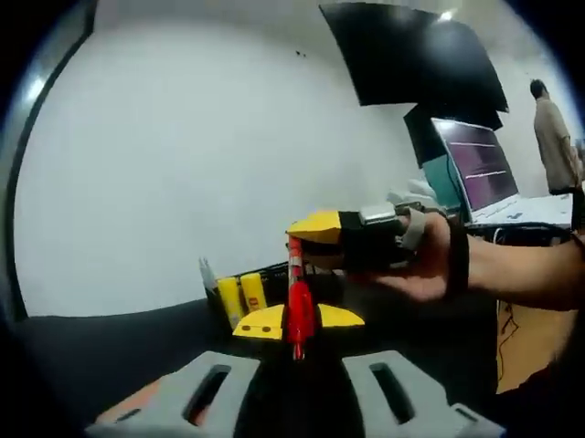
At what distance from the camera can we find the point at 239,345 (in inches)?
2.70

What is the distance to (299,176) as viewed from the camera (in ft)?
2.824

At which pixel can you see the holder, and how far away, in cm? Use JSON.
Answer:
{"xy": [274, 274], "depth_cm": 35.3}

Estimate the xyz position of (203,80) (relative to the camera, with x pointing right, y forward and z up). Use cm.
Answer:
(-41.7, 62.1, 62.0)

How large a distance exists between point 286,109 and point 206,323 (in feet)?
3.232

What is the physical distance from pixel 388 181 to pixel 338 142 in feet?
2.098

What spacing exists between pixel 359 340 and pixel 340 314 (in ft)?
0.080

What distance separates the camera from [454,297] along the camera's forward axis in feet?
0.432

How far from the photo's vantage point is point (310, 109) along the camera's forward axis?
1012mm

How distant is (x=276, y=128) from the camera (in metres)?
0.831

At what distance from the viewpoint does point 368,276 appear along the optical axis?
0.180 m

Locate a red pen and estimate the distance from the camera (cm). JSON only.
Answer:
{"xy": [295, 297], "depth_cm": 12.1}

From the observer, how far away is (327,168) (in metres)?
0.993

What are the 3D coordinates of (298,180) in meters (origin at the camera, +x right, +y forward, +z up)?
(0.007, 0.854, 0.176)

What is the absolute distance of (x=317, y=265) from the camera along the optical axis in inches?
7.41

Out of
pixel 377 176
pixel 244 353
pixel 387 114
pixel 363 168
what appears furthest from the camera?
pixel 387 114

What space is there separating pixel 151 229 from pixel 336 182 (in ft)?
2.911

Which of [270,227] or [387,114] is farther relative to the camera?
[387,114]

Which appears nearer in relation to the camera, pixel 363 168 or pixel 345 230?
pixel 345 230
